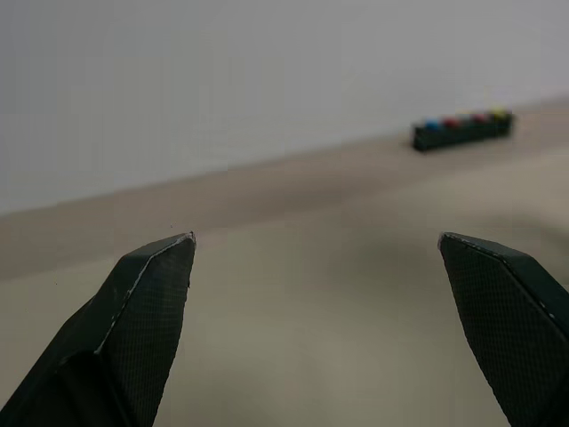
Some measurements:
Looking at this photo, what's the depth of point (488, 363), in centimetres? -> About 7.8 cm.
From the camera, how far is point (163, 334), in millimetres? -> About 76 mm.
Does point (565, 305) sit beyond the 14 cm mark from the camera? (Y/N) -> N.
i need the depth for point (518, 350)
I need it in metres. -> About 0.068 m.
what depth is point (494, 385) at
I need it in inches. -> About 3.0 in.
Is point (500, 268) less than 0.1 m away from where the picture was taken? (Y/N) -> Y.
